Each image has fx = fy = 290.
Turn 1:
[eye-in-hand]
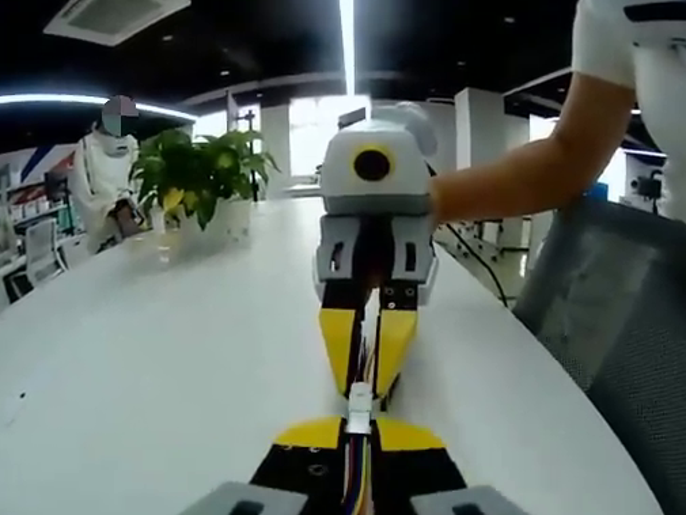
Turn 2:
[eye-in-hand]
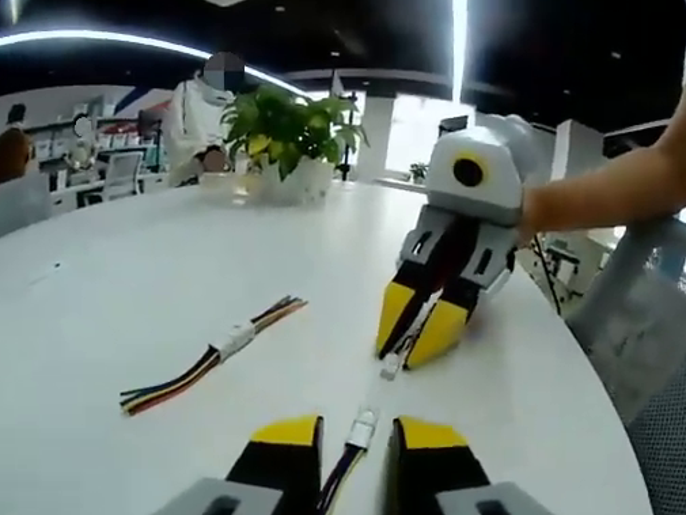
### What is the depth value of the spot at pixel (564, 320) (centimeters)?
Roughly 25.6 cm.

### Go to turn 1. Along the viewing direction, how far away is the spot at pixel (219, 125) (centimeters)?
Roughly 507.0 cm.

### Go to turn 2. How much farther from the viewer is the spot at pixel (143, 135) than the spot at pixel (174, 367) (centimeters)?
Roughly 305.0 cm.

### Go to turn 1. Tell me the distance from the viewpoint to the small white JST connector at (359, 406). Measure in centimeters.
Roughly 12.0 cm.

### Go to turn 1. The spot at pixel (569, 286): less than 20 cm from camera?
No.

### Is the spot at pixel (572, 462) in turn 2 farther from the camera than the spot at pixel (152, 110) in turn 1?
No.

